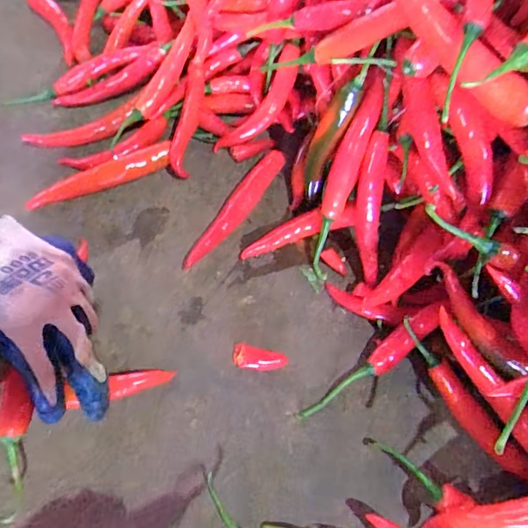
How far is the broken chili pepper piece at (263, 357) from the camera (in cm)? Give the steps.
Edge pixels: (233, 350), (287, 364)
Physical size ≈ 4.3 cm
Apparent size = sqrt((287 - 233)^2 + (364 - 350)^2) = 56 px
Focal length ≈ 470 px
Depth = focal length * physical size / apparent size = 470 * 4.3 / 56 = 36.1 cm
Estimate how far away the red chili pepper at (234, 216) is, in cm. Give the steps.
Edge pixels: (279, 150), (188, 268)
Physical size ≈ 13.4 cm
Apparent size = sqrt((279 - 188)^2 + (268 - 150)^2) = 149 px
Depth = focal length * physical size / apparent size = 470 * 13.4 / 149 = 42.3 cm
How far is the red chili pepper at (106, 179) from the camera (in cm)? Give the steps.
Edge pixels: (27, 202), (168, 154)
Physical size ≈ 13.8 cm
Apparent size = sqrt((168 - 27)^2 + (202 - 154)^2) = 149 px
Depth = focal length * physical size / apparent size = 470 * 13.8 / 149 = 43.5 cm
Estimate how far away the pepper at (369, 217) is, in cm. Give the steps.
Edge pixels: (379, 131), (365, 282)
Physical size ≈ 12.4 cm
Apparent size = sqrt((379 - 365)^2 + (282 - 131)^2) = 152 px
Depth = focal length * physical size / apparent size = 470 * 12.4 / 152 = 38.3 cm
